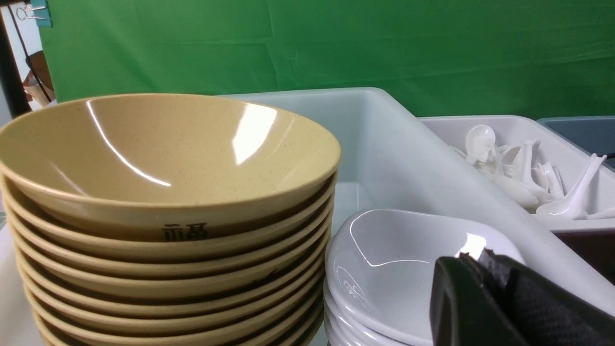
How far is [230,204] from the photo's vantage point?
9.08 inches

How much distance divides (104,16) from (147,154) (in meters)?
0.384

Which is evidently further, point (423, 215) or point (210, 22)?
point (210, 22)

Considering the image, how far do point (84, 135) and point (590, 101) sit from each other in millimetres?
750

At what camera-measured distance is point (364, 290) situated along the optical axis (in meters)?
0.292

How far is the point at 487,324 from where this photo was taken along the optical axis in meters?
0.082

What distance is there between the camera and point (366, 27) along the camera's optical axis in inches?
26.25

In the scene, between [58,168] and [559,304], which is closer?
[559,304]

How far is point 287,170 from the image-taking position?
1.207 ft

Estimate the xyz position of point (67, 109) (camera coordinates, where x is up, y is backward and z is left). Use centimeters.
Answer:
(5.4, -34.0, 18.9)

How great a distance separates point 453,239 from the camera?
0.336m

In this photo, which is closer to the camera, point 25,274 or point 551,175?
point 25,274

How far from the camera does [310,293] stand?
0.296 metres

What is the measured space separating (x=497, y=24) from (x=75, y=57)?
656 millimetres

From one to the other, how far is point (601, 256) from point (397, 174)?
232 millimetres

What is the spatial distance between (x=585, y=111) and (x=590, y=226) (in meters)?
0.386

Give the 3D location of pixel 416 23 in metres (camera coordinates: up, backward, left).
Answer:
(0.236, -0.665, -0.164)

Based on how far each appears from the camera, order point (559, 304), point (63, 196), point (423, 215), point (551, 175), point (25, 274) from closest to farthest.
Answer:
point (559, 304)
point (63, 196)
point (25, 274)
point (423, 215)
point (551, 175)

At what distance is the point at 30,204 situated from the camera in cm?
24.3

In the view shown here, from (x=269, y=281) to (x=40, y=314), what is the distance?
13.9cm

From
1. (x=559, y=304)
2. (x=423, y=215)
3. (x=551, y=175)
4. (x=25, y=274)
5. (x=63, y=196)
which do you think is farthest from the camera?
(x=551, y=175)

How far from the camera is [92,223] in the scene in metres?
0.230

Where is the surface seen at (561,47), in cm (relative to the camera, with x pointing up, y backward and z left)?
(20.5, -68.2, -39.4)
